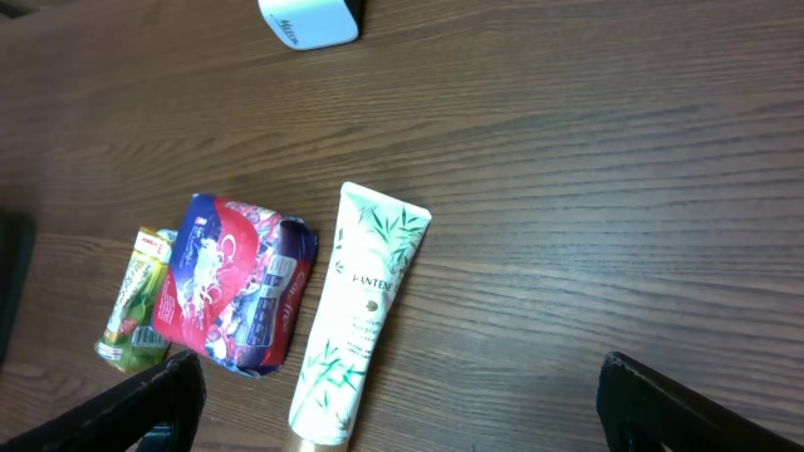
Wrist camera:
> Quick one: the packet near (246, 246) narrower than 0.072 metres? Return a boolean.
false
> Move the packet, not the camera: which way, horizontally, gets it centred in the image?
right
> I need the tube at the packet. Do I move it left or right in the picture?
left
